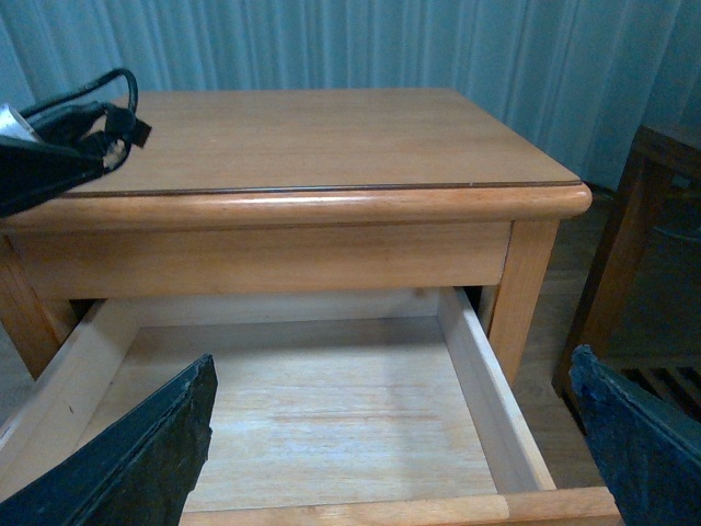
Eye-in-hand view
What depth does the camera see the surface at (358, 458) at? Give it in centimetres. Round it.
Approximately 35cm

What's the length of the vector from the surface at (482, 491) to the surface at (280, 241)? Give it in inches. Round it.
Approximately 9in

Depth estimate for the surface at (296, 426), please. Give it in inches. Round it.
Approximately 15in

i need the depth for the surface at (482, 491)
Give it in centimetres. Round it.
Approximately 33cm

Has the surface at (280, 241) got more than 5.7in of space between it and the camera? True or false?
True

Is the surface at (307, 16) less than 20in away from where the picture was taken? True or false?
False

